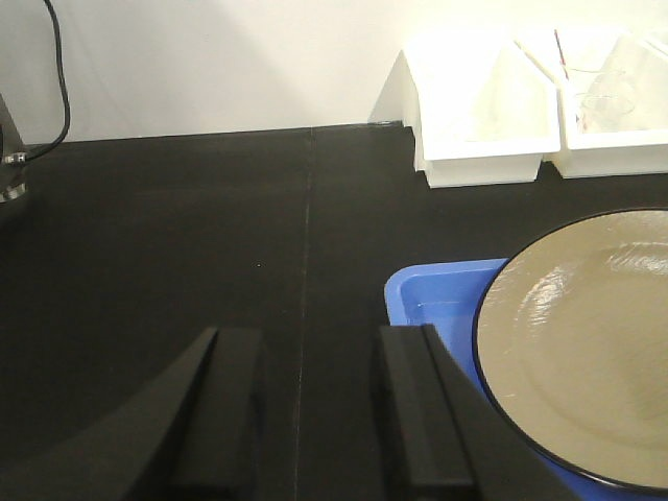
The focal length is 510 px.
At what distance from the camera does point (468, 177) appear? 63.9cm.
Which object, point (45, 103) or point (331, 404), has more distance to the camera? Point (45, 103).
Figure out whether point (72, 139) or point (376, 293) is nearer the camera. Point (376, 293).
